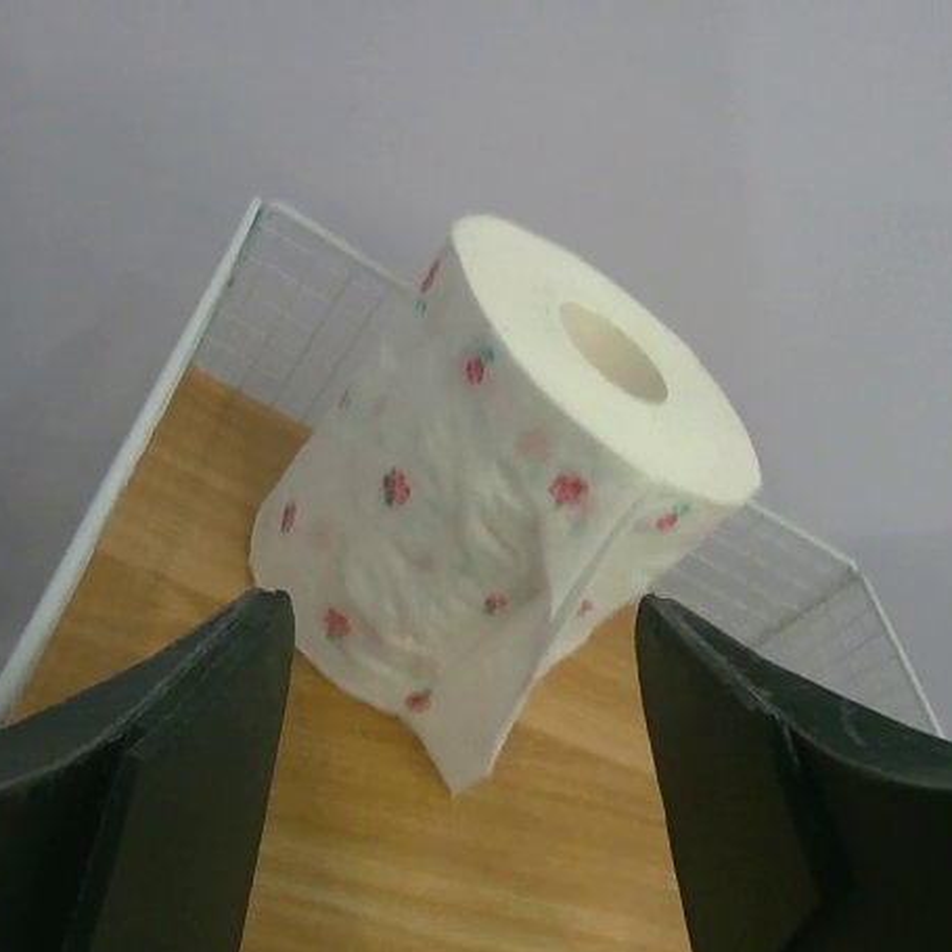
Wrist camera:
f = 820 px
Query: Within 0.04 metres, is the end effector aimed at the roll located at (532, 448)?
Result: Yes
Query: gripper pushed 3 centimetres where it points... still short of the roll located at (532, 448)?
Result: Yes
